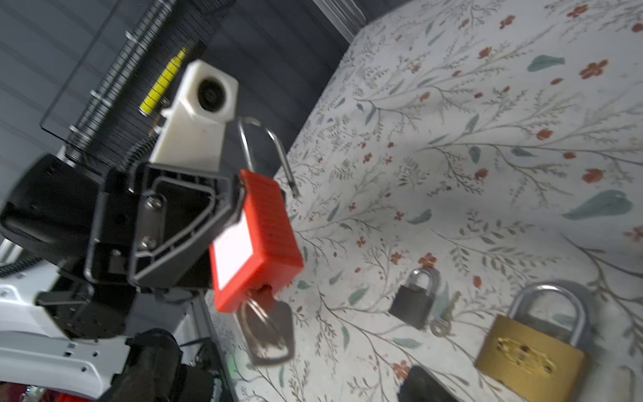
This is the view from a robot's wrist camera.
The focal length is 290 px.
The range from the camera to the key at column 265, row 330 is 10 cm.
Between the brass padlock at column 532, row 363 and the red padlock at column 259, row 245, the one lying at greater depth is the brass padlock.
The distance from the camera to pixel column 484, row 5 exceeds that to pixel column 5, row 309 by 23 cm.
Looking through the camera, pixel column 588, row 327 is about 20 cm away.
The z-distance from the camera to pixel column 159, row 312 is 66 cm.
